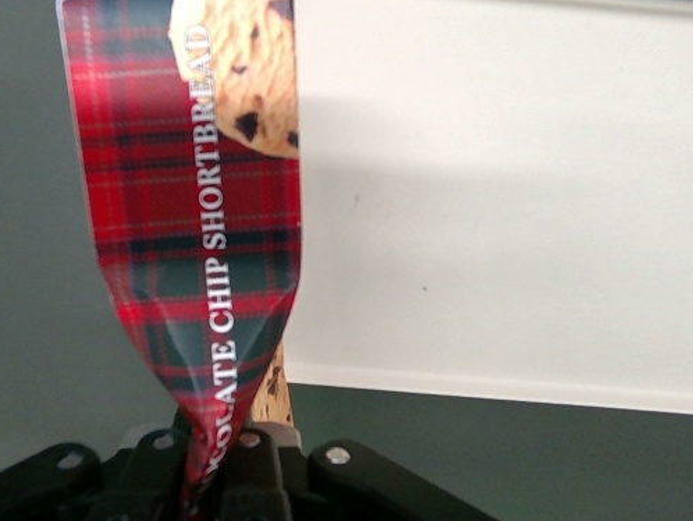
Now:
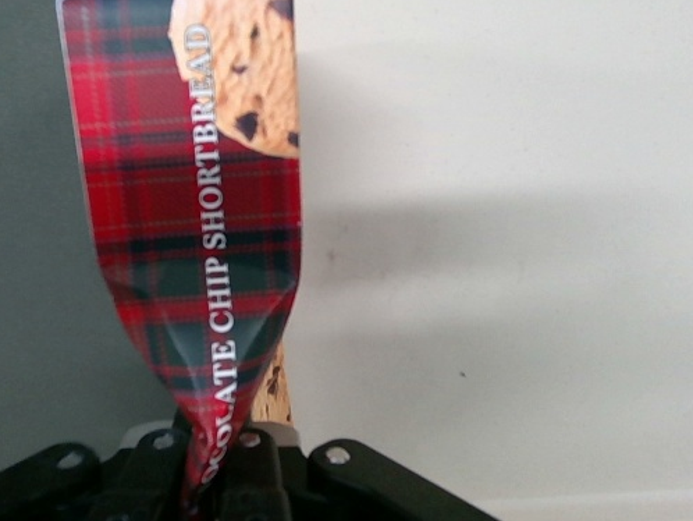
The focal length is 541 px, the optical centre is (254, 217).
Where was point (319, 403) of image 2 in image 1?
[329, 297]
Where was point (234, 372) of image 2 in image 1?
moved
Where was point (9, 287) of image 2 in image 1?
hidden
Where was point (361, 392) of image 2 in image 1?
[357, 294]
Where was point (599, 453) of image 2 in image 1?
[496, 356]
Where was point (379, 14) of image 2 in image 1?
[422, 58]
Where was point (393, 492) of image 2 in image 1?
on the gripper
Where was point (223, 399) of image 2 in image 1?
moved
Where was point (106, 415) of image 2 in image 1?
hidden
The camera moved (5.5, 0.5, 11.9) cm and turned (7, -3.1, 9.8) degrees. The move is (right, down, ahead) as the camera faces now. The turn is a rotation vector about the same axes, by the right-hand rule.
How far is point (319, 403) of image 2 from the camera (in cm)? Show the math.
Same point in image 1: (329, 297)
Lens distortion: small
Corrected for the turn = (329, 297) rotated by (-7, 3.1, -9.8) degrees = (380, 350)
Parallax in x = 380 - 319 = 61 px
Pixels from centre = 380 - 254 = 126 px
Depth = (focal length * move right - pixels from centre * move ahead) / parallax = (541 * 5.5 - 126 * 11.9) / 61 = (2975.5 - 1499.4) / 61 = 1476.1 / 61 = 24.2 cm
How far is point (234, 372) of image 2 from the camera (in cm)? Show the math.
Same point in image 1: it moved, so can't triangulate
Depth ≈ 10.6 cm
